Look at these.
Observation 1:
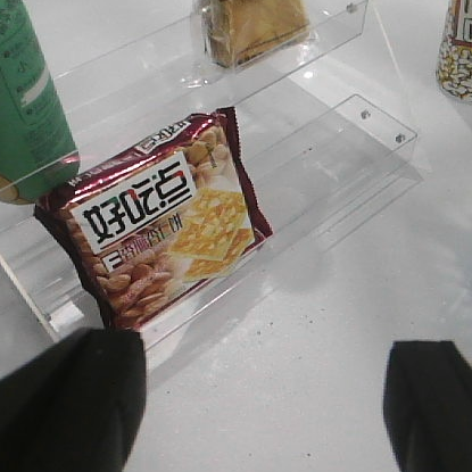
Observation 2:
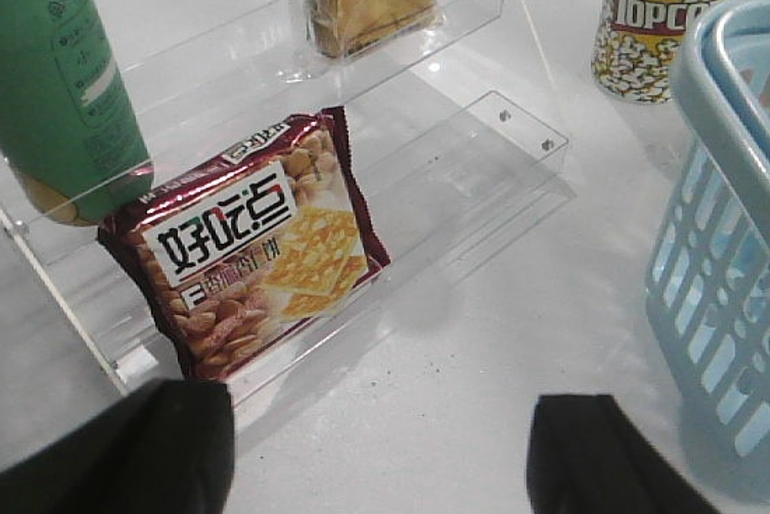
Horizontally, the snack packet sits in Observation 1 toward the left.
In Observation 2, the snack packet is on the left.
